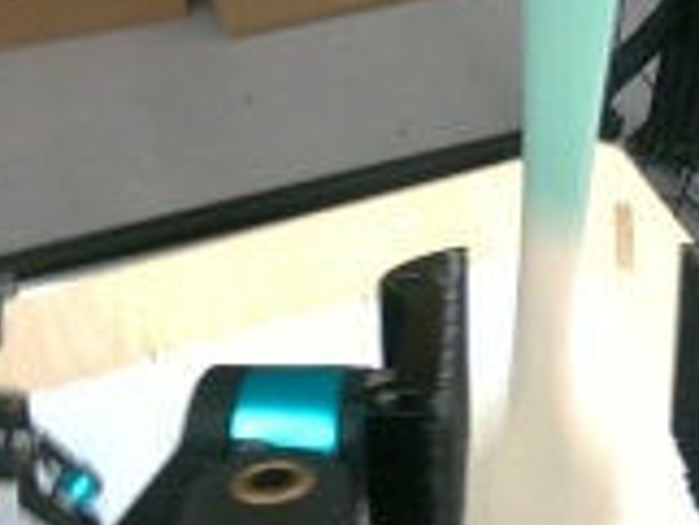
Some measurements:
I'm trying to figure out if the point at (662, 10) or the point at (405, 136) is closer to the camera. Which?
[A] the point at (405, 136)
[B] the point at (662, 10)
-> [B]
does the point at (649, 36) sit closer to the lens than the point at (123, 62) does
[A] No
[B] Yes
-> [B]
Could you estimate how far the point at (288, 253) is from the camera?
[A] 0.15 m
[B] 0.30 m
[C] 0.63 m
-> [C]
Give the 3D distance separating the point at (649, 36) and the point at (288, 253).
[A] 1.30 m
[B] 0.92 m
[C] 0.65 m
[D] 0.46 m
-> [B]
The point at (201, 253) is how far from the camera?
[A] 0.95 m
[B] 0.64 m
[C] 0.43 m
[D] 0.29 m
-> [B]
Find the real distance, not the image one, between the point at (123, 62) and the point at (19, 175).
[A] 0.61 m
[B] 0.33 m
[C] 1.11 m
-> [B]
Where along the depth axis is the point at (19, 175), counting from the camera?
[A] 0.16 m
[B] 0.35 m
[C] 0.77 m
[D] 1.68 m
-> [D]
